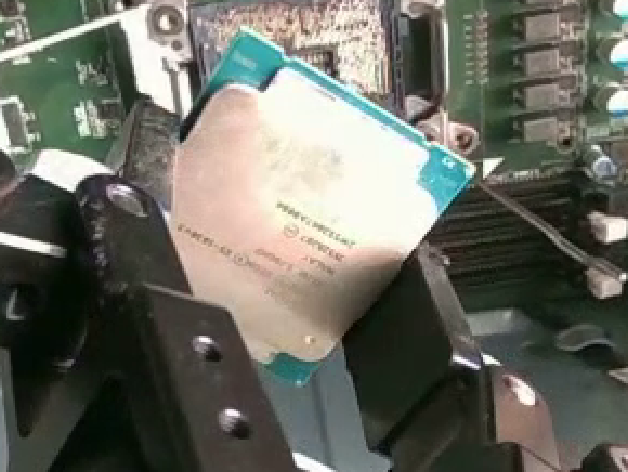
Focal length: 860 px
estimated 3D distance, the surface at (605,191) to the open socket at (349,24) (inches) = 3.7
farther object (the surface at (239,260) | the open socket at (349,24)) = open socket at (349,24)
distance camera to the surface at (605,191) (inches) = 10.6
farther from lens, the surface at (133,234) or the surface at (421,379) = surface at (421,379)
range to the surface at (330,317) (inches) = 5.9
